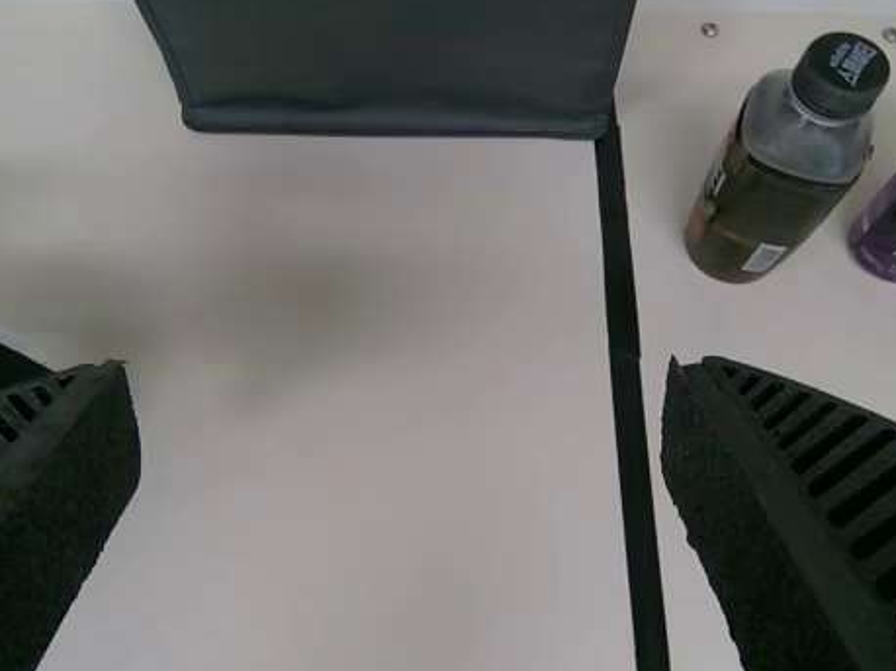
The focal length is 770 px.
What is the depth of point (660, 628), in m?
0.407
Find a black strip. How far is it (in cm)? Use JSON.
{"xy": [613, 194], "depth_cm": 52.3}
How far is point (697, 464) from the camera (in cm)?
10.2
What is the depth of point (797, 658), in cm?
7.3
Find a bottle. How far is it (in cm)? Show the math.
Pixel: (795, 151)
Endpoints: (733, 129), (848, 187)
Apparent span = sqrt((848 - 733)**2 + (187 - 129)**2) = 129 px
True span ~ 6.5 cm
Depth = focal length * true span / apparent span = 770 * 6.5 / 129 = 38.8 cm
